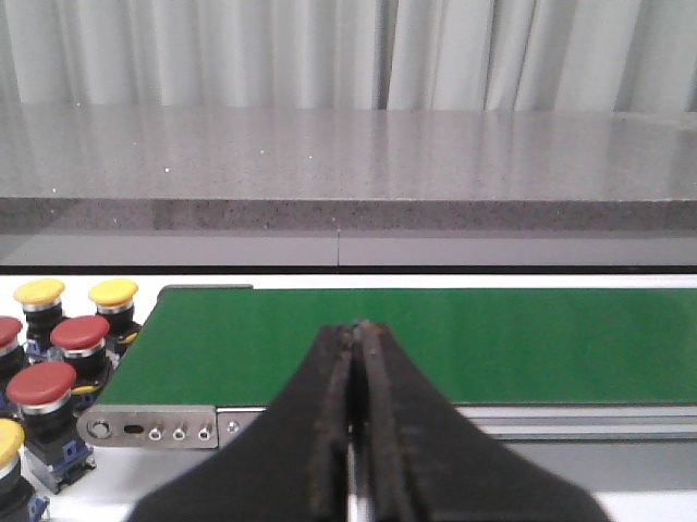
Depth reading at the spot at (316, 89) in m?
1.132

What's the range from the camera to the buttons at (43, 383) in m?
0.332

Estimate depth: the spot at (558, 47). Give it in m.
1.136

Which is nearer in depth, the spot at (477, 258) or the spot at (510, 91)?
spot at (477, 258)

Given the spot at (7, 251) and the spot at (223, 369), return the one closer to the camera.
spot at (223, 369)

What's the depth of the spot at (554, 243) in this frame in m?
0.643

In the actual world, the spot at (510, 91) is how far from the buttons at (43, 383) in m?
1.043

